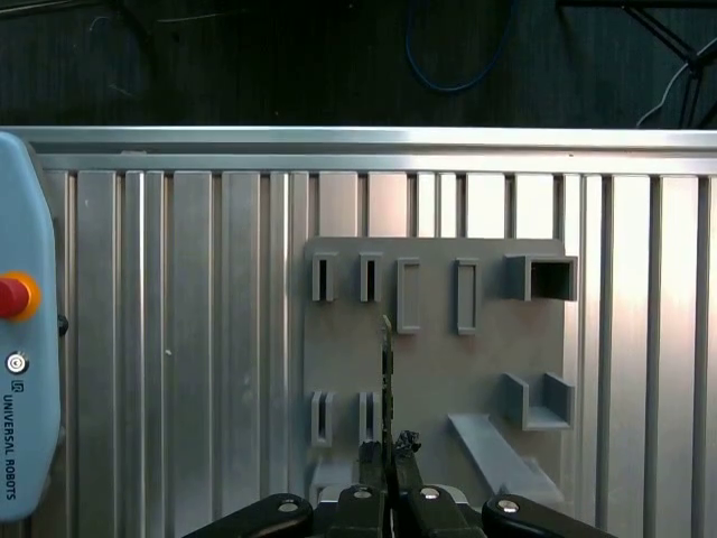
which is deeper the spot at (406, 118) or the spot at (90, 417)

spot at (406, 118)

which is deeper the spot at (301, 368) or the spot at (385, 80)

spot at (385, 80)

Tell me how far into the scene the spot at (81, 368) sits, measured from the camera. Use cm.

36.0

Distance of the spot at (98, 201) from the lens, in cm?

35.6

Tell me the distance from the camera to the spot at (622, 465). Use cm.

36.2

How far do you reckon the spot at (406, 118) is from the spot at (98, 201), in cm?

91.7

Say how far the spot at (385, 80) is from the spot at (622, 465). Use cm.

102.7

